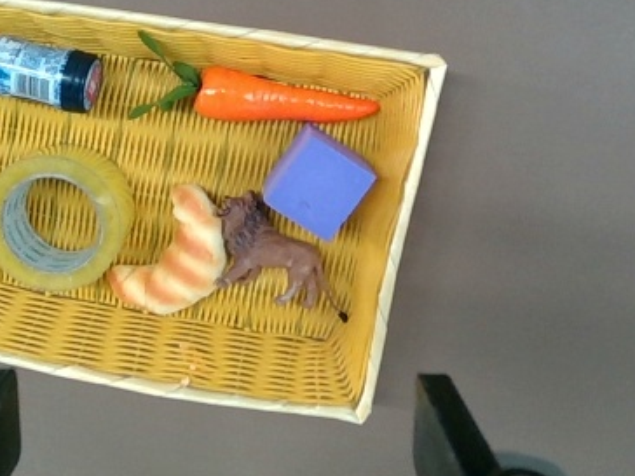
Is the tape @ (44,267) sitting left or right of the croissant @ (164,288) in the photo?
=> left
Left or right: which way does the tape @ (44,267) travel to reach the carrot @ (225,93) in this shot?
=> right
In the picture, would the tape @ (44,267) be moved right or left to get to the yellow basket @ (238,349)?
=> right
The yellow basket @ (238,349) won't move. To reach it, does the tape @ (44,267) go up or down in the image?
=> down
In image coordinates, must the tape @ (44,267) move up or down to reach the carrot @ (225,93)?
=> up
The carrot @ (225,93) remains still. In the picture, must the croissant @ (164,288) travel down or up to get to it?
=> up
